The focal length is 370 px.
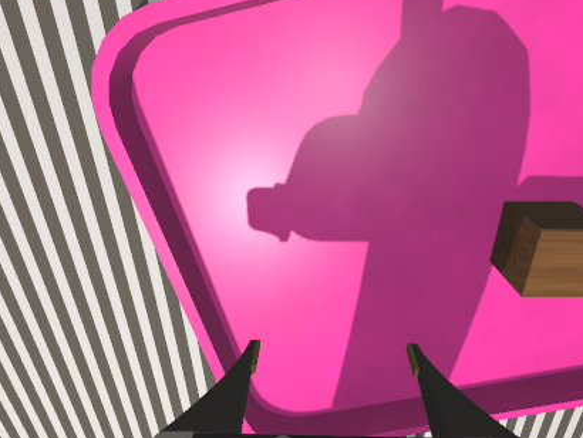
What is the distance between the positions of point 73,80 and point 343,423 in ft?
0.830

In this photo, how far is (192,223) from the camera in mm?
202

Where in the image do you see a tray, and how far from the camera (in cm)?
(401,175), 18.7 cm

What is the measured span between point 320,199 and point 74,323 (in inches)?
6.74

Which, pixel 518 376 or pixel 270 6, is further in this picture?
pixel 518 376

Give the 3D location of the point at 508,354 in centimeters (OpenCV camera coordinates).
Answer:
(14.3, 8.9, 23.3)

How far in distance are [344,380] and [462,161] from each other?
6.29 inches

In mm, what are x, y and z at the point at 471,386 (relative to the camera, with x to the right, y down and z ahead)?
(124, 115, 245)

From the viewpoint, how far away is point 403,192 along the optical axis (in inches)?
7.50

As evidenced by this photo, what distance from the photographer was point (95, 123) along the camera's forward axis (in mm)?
186

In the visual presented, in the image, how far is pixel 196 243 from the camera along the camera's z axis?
8.16 inches

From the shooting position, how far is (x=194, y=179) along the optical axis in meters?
0.192

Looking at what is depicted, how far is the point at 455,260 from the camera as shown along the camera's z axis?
20.6cm

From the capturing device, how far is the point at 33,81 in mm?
180

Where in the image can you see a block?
(553, 248)

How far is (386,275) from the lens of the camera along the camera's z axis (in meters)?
0.211

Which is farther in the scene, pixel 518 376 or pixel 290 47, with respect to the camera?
pixel 518 376

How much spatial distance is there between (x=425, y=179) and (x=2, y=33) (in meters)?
0.203

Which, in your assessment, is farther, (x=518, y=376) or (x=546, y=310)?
(x=518, y=376)
